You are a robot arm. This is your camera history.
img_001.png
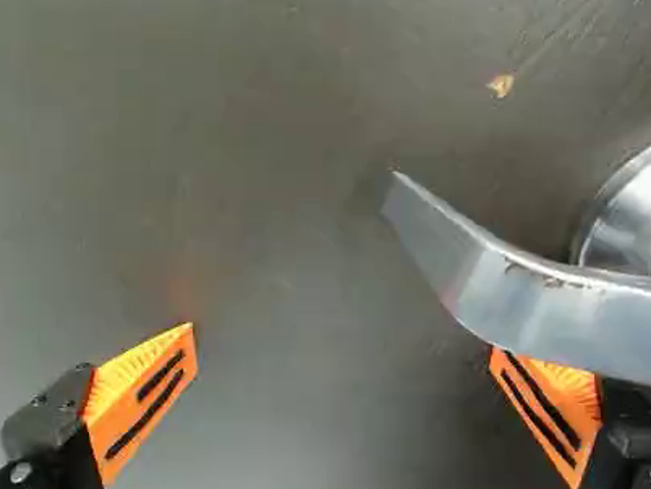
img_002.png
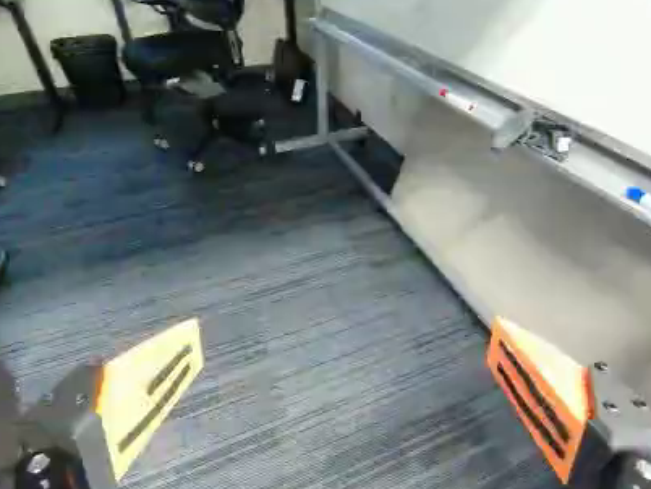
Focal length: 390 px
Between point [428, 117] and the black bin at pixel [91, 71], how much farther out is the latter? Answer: approx. 110.3 centimeters
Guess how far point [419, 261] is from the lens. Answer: approx. 148.6 centimeters
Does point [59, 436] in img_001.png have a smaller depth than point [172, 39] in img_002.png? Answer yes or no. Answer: yes
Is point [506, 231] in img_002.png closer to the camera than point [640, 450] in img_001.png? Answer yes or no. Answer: no
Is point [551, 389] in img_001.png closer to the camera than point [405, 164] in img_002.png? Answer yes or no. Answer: yes
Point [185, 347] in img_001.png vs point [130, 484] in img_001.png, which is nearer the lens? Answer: point [185, 347] in img_001.png
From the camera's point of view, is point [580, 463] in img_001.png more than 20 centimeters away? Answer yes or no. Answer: no
